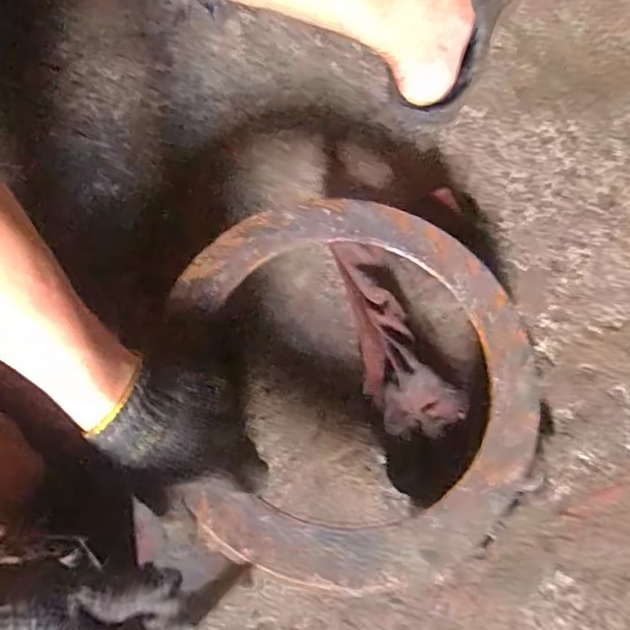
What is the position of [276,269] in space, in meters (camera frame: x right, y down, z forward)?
(-0.042, -0.049, 0.636)

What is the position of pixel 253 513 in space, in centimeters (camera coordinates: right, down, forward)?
(-5.0, 15.9, 47.1)

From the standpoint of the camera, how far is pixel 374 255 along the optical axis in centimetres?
60.8

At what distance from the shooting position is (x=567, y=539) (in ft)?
1.809

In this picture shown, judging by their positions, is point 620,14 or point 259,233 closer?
point 259,233

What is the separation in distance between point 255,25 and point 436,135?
27.2 centimetres

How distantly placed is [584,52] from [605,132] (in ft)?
0.399

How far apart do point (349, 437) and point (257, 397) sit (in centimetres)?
10.0

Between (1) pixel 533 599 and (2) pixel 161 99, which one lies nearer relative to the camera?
(1) pixel 533 599

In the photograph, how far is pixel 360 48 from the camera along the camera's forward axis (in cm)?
71.4

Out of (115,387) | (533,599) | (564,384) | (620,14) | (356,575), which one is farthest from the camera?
(620,14)

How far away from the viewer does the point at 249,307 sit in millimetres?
614

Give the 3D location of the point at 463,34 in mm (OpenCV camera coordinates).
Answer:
(160, -302, 631)

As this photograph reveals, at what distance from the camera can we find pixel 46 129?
708 millimetres

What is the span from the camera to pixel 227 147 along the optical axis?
690 millimetres

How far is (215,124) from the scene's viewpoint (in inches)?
27.74

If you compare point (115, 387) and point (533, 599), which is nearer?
point (115, 387)

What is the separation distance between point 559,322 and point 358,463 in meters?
0.260

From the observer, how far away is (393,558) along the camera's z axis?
1.552 feet

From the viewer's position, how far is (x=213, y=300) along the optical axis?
1.743 ft

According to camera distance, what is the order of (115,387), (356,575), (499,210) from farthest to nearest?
1. (499,210)
2. (356,575)
3. (115,387)

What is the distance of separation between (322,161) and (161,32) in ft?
0.938

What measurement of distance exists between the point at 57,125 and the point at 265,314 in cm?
36.2
